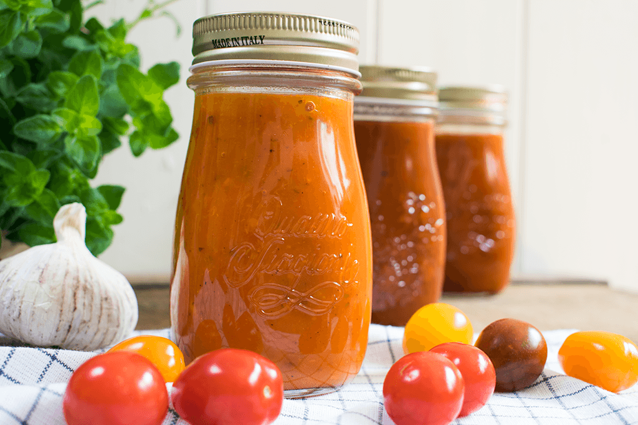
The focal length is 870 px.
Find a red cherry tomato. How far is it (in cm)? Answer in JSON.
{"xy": [471, 373], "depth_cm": 30.7}
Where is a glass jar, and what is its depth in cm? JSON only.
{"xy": [273, 200], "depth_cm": 31.3}
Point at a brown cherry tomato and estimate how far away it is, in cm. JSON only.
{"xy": [513, 353], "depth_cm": 33.4}
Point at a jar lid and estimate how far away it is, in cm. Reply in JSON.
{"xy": [276, 40], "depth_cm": 30.8}
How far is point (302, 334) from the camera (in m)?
0.318
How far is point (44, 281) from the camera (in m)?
0.349
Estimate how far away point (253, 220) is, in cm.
31.3
